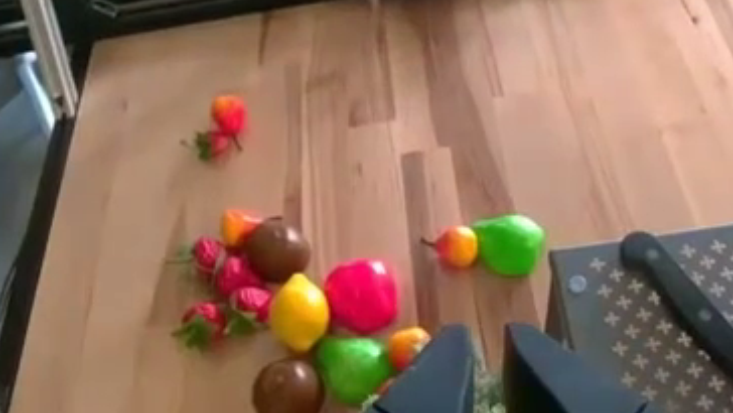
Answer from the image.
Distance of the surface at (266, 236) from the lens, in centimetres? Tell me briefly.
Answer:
51.6 cm.
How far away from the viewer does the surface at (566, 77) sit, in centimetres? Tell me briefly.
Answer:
It's about 58.6 cm away.
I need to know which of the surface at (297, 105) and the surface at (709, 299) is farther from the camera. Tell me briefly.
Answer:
The surface at (297, 105).
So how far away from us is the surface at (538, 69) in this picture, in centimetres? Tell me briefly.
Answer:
It's roughly 59.8 cm from the lens.
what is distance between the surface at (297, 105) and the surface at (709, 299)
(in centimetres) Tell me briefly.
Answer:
Around 42.3 cm.
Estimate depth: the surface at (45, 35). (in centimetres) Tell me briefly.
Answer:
Looks like 66.7 cm.
